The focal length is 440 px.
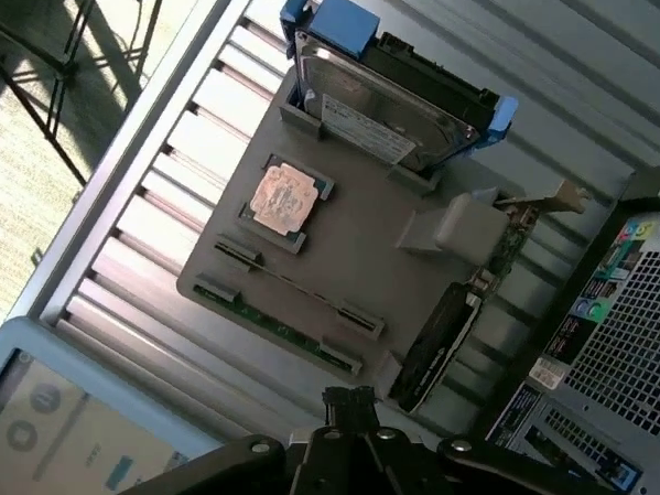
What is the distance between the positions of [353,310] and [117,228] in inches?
8.08

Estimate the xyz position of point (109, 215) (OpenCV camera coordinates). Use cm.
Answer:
(-18.0, -2.6, 35.3)

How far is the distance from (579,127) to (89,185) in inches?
16.04

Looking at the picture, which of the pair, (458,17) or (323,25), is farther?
(458,17)

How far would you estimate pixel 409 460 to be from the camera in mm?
92

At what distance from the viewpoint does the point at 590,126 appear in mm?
363

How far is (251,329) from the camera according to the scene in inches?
13.87

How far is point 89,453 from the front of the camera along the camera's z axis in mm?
323

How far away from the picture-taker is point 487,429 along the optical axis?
0.350 metres

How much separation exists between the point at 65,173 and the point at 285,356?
1.115 metres

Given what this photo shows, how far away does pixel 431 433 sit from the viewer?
36.2 cm

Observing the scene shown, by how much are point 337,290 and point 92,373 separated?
19.6 cm

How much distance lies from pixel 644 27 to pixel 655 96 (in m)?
0.058

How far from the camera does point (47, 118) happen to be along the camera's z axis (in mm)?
1173

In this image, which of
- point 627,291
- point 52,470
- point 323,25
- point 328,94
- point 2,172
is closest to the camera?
point 323,25

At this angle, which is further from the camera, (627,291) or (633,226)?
(633,226)

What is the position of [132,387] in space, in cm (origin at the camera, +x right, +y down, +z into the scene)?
(-15.0, 10.6, 32.5)

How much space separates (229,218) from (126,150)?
102 millimetres

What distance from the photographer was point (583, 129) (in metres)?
0.363

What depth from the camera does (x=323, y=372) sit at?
14.05 inches

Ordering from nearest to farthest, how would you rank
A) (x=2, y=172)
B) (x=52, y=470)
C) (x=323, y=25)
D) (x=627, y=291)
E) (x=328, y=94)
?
(x=323, y=25) < (x=328, y=94) < (x=627, y=291) < (x=52, y=470) < (x=2, y=172)

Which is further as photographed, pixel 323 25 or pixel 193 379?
pixel 193 379

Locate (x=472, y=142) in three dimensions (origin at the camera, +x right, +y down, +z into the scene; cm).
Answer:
(7.2, -5.3, 21.9)
